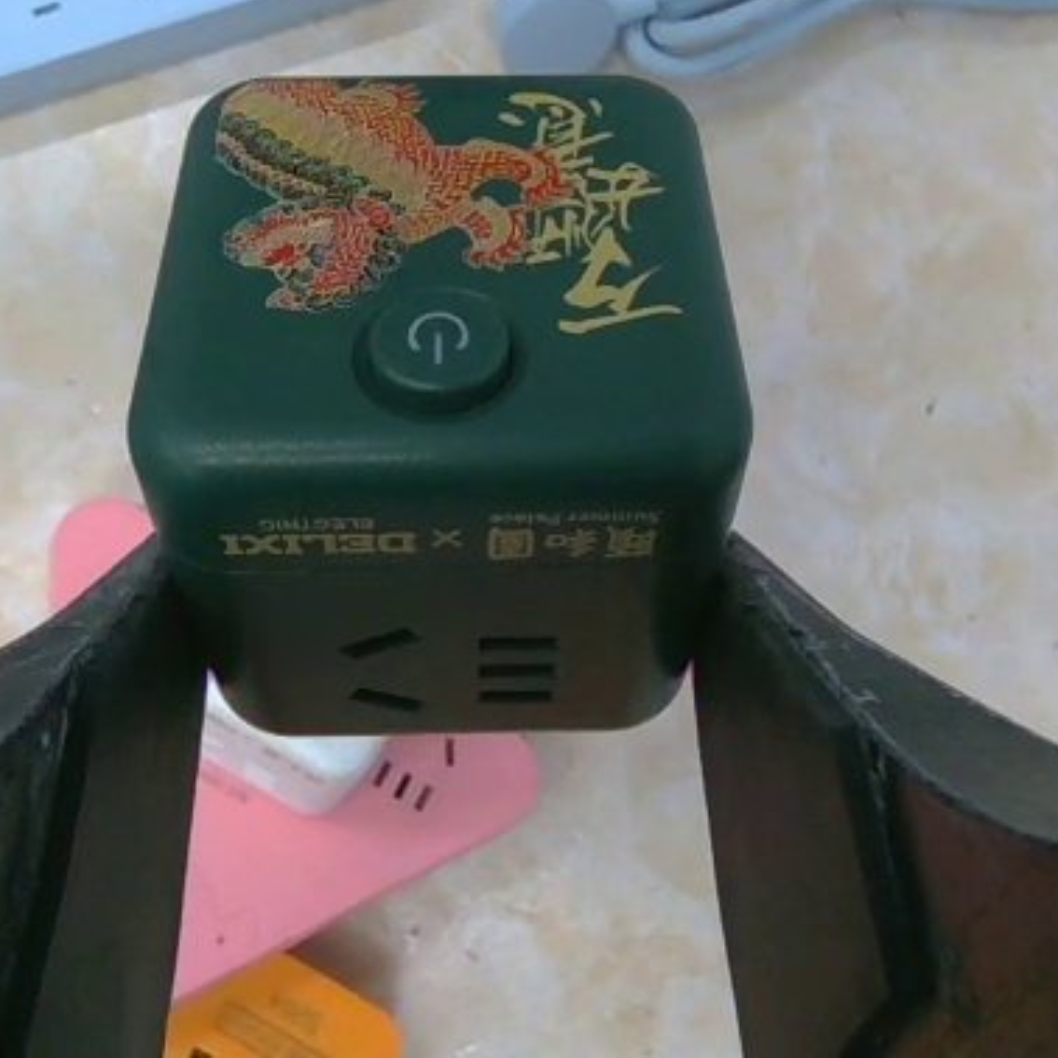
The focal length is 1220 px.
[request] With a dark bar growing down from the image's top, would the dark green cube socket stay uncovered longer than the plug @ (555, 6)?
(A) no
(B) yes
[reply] B
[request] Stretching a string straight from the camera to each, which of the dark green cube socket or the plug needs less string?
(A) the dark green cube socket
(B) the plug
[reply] A
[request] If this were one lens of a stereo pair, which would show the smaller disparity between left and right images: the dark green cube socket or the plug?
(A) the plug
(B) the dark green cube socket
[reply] A
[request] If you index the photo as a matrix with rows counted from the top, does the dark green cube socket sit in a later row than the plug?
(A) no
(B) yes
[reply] B
